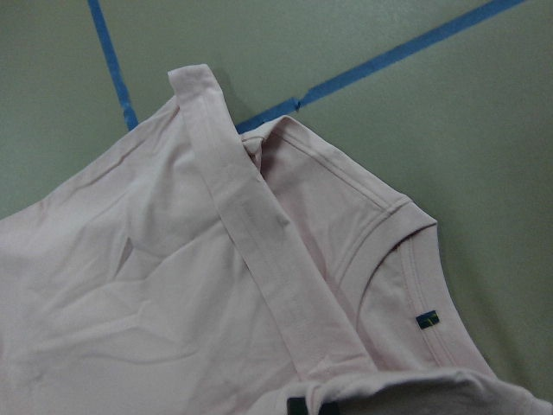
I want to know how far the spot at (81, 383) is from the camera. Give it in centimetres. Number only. 30.2
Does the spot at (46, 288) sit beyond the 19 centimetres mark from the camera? Yes.
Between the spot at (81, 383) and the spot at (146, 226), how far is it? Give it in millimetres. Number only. 128
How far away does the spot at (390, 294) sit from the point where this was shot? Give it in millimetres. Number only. 253
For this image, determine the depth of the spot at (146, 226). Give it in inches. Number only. 12.0
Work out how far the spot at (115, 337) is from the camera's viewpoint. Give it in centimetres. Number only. 30.0
